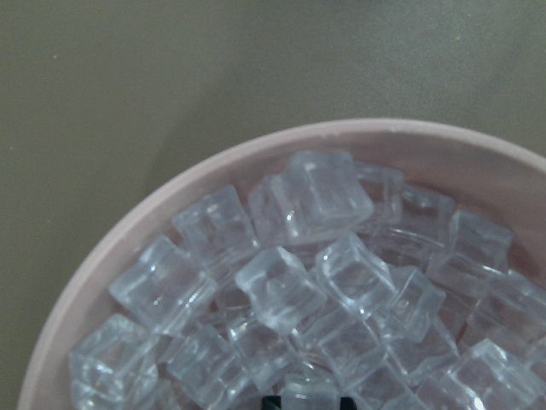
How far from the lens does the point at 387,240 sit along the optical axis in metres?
0.15

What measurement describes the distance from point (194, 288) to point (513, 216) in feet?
0.36

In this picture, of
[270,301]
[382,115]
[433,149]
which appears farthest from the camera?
[382,115]

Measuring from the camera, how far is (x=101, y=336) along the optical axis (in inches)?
4.78

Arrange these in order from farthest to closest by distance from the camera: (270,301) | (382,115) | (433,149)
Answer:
1. (382,115)
2. (270,301)
3. (433,149)

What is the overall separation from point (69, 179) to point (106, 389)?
0.12 metres

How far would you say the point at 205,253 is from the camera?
129 mm

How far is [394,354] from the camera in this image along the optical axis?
0.15 metres

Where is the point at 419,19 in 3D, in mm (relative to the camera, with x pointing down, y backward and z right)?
(-96, -206, 76)

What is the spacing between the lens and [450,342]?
0.15m

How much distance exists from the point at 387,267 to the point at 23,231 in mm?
187

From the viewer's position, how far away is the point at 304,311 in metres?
0.14

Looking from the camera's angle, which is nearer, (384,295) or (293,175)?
(293,175)

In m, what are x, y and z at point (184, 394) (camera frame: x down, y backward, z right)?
(0.069, -0.142, -0.032)

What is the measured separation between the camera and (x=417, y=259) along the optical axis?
0.15 m

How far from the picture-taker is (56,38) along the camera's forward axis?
21.0 cm

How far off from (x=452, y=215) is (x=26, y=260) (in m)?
0.21

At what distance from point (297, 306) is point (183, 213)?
53 mm

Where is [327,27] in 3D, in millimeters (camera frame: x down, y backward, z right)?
(-92, -207, 28)

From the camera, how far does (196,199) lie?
0.12 m

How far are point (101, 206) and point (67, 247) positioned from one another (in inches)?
1.11

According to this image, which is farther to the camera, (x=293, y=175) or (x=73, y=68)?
(x=73, y=68)

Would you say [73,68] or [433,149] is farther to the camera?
[73,68]
